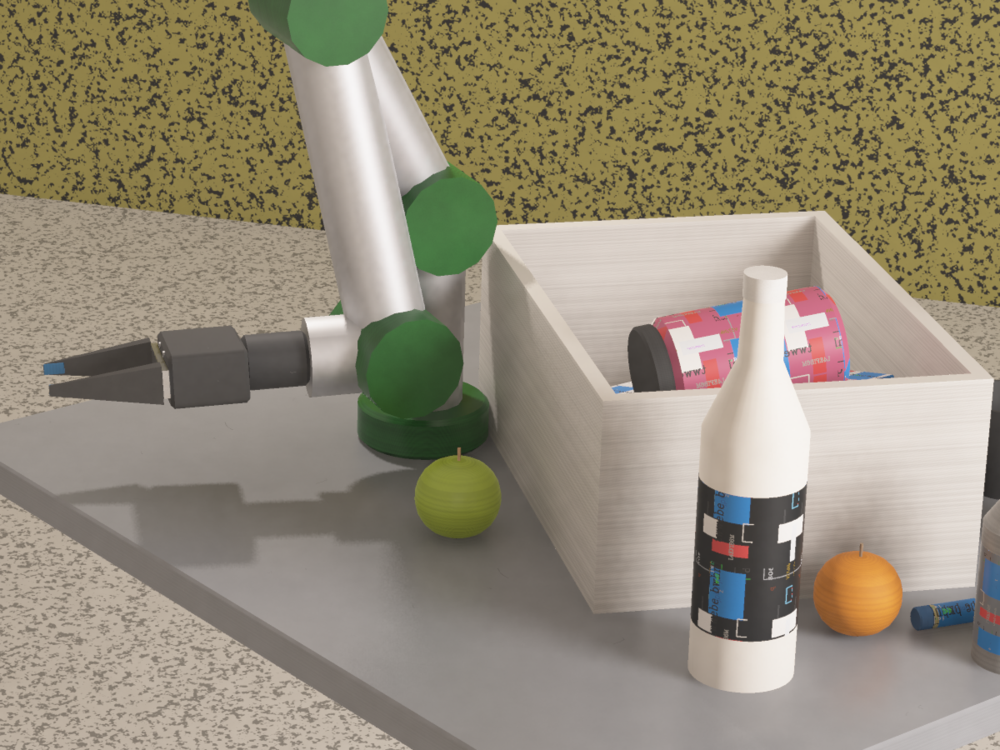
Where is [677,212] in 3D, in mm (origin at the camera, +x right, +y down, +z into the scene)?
(288, -264, 5139)

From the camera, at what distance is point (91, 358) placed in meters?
2.545

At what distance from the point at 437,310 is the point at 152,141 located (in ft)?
9.234

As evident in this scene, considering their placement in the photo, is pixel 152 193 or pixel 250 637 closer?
pixel 250 637

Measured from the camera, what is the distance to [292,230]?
17.415ft

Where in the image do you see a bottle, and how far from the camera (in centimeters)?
(751, 507), 219.0 centimeters

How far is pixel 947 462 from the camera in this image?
2375mm

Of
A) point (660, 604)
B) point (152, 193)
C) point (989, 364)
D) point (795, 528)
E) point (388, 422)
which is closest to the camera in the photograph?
point (795, 528)

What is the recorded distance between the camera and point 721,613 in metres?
2.224

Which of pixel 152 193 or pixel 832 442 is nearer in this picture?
pixel 832 442

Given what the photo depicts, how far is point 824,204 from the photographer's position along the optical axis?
5.070m

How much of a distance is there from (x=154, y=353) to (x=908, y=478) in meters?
0.608

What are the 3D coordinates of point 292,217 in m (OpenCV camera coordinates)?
(-0.347, -0.263, 5.319)

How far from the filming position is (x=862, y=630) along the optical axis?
2.310 meters

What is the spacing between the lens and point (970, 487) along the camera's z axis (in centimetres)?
238.7

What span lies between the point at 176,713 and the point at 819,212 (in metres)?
1.272

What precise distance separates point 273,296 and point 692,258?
2.367 metres

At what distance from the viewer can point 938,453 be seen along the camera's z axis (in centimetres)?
237.0
